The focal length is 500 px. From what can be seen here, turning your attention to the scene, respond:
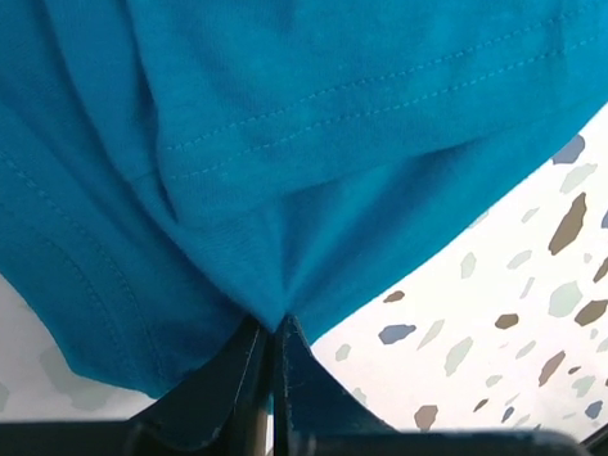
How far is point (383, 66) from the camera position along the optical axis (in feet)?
0.44

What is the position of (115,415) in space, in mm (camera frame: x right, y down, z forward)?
(-56, 56, 147)

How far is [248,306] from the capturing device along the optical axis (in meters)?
0.13

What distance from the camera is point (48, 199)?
0.365ft

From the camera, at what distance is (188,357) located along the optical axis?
5.44 inches

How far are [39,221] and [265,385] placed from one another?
6.4 centimetres

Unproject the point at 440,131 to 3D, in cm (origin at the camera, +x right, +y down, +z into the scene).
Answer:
(3.9, -2.7, 14.4)

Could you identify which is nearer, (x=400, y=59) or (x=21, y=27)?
(x=21, y=27)

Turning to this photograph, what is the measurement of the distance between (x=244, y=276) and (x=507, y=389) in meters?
0.17

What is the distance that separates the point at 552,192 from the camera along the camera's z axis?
0.18m

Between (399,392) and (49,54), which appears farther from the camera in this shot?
(399,392)

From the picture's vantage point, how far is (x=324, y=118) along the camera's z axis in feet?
0.43

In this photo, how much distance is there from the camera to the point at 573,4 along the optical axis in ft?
0.48

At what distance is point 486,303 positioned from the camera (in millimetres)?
196

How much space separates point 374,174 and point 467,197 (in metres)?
0.04

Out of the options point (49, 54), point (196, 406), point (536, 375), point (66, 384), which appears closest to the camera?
point (196, 406)

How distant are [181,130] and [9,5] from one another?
40mm
